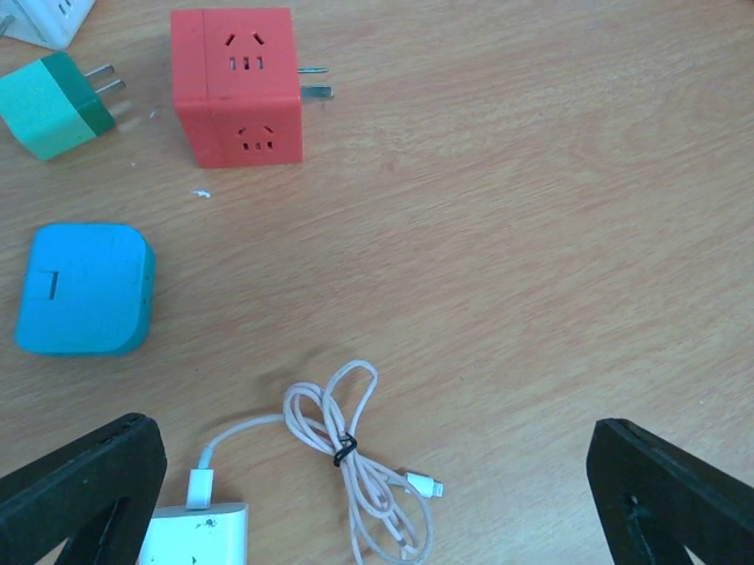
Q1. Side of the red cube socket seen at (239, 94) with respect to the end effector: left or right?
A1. left

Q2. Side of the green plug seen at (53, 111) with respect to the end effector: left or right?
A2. left

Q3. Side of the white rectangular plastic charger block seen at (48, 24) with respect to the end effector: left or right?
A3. left

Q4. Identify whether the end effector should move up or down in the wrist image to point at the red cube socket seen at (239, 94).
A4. up

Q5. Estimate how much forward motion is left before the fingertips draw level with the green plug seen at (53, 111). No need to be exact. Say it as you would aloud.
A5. eighteen centimetres

